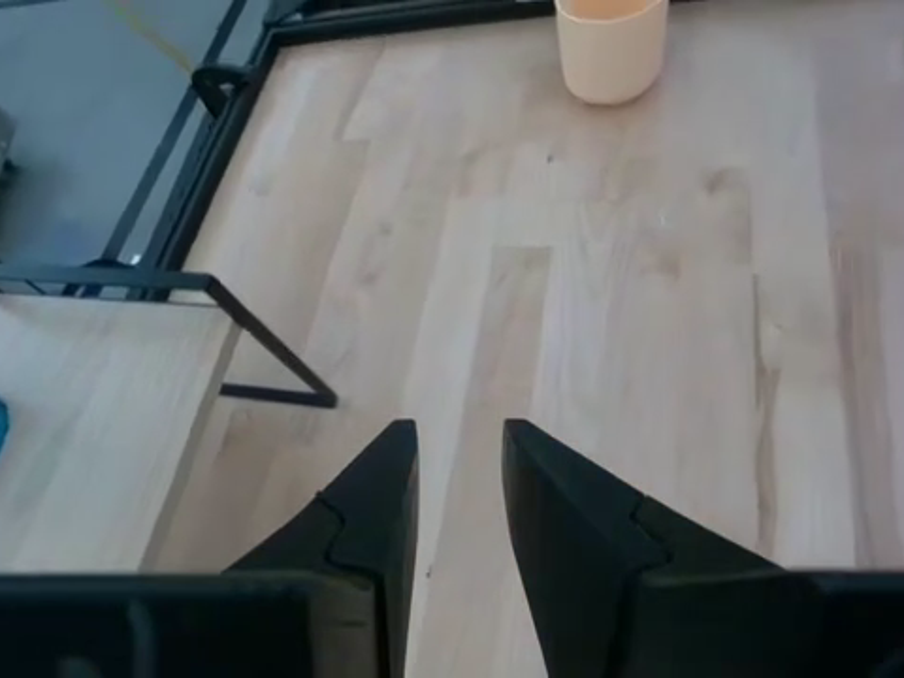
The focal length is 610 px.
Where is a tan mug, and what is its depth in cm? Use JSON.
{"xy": [609, 29], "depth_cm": 46.0}
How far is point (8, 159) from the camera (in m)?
2.383
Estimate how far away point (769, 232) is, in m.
0.436
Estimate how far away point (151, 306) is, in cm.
36.7
